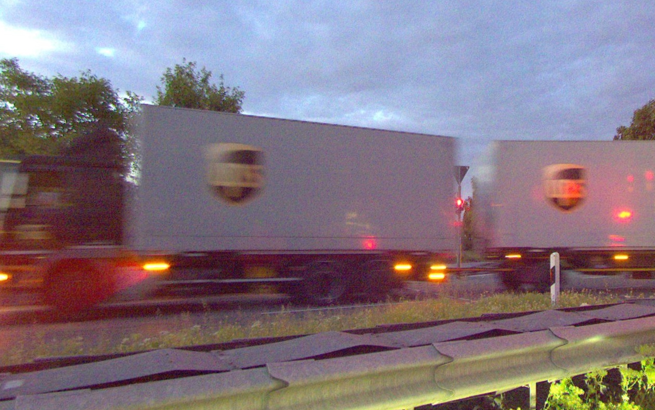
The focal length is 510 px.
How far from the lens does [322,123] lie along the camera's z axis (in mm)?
11703

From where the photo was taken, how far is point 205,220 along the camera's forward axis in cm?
1075

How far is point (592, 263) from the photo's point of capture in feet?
47.3

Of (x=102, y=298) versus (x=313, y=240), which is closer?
(x=102, y=298)

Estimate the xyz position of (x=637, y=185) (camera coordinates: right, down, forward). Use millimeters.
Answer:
(8303, -514, 12833)

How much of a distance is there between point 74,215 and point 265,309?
12.9ft

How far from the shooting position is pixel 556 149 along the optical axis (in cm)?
1317

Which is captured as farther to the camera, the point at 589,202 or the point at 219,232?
the point at 589,202

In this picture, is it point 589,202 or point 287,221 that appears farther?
point 589,202

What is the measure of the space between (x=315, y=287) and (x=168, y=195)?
3.58 metres

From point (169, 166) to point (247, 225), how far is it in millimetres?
1866

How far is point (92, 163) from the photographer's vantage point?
1039 cm

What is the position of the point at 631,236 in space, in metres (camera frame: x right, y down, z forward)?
(8.09, 0.80, 12.73)

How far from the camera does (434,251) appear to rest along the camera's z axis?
12.3 metres

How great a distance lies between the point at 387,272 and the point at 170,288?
15.4ft

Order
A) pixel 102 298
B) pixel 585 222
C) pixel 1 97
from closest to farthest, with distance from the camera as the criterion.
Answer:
pixel 102 298 → pixel 585 222 → pixel 1 97

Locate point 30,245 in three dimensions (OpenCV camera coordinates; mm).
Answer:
(-5219, 705, 9898)

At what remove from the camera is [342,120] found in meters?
11.6

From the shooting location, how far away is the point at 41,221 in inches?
395

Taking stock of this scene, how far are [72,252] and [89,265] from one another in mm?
821

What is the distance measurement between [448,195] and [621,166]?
498 cm

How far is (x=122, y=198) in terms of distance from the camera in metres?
10.4

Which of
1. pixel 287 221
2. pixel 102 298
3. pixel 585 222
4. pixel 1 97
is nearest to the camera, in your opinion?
pixel 102 298
